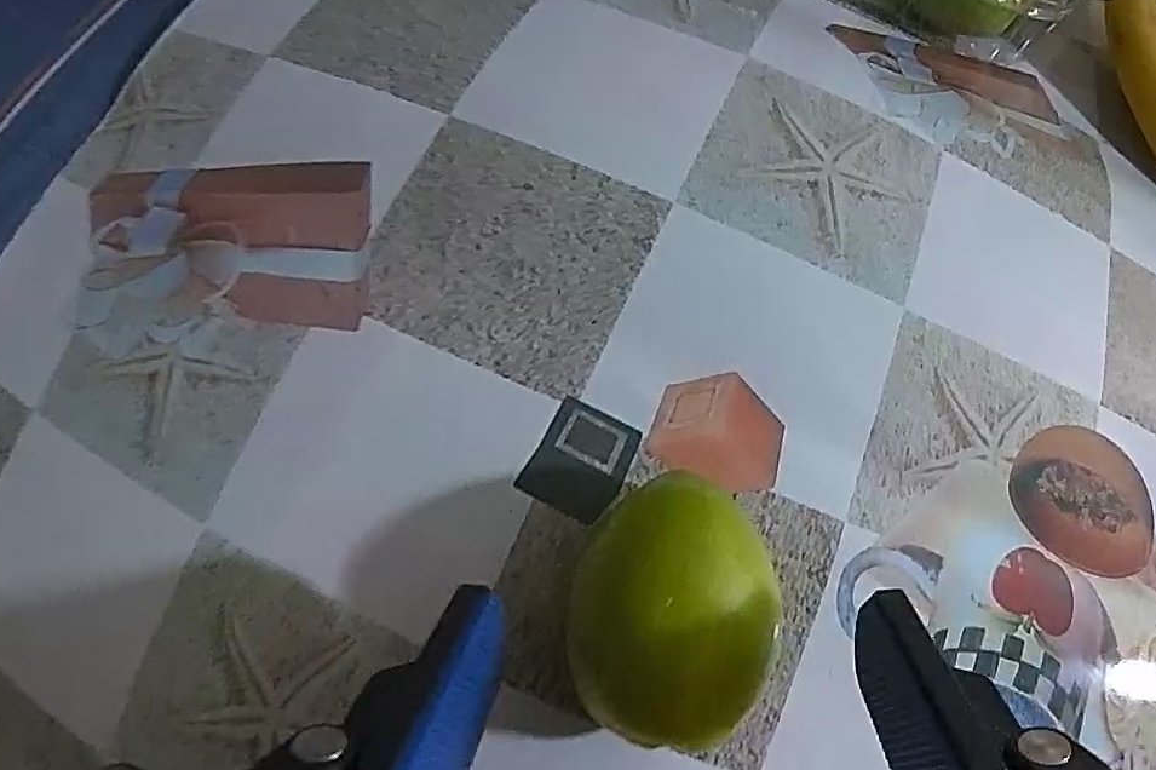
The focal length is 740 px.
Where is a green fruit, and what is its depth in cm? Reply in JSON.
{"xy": [677, 597], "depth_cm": 12.0}
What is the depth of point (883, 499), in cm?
17.1
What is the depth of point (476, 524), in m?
0.15
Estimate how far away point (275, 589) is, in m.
0.14
